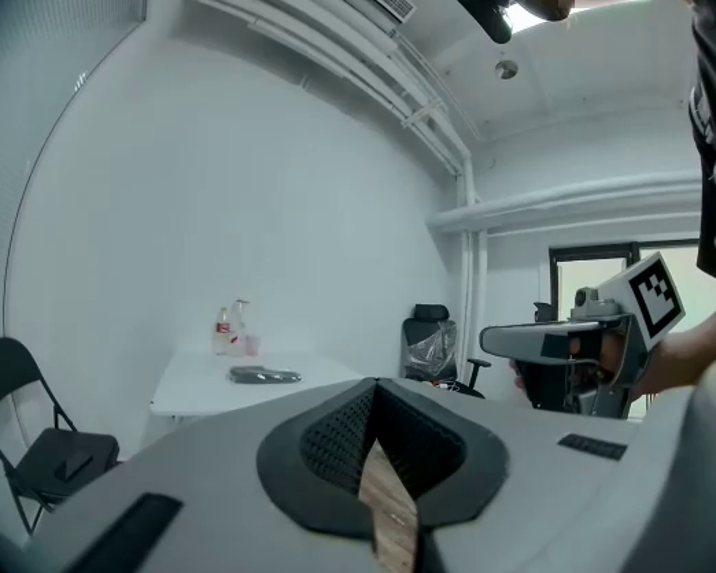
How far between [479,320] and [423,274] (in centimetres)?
75.3

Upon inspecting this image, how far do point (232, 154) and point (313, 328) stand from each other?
116.3cm

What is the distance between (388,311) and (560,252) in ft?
6.109

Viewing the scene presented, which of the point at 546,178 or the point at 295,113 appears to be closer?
the point at 295,113

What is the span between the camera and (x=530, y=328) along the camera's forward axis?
14.0 cm

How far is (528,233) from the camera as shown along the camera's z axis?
1713 millimetres

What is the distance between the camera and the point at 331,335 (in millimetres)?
1419

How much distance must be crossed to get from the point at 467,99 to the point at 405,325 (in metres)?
2.557

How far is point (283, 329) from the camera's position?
47.51 inches

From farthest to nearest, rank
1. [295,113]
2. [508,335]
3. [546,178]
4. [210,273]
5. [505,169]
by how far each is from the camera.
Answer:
1. [505,169]
2. [546,178]
3. [295,113]
4. [210,273]
5. [508,335]

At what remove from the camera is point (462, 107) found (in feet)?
5.454

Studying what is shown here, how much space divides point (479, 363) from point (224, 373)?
166.8 cm

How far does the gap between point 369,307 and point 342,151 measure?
1262mm

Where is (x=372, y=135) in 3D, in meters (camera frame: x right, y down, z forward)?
(0.114, -1.397, 1.640)

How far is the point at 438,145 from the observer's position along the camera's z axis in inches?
71.10

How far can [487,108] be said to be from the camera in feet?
5.392

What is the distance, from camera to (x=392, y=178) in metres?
1.817

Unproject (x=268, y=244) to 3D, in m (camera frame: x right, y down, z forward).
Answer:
(-0.519, -0.237, 1.138)

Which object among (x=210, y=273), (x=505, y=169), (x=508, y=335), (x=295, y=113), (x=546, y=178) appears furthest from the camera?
(x=505, y=169)

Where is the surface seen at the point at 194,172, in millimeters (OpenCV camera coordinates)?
(-866, -583, 848)

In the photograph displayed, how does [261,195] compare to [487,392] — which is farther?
[487,392]

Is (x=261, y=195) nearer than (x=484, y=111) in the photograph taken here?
Yes

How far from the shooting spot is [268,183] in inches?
43.76
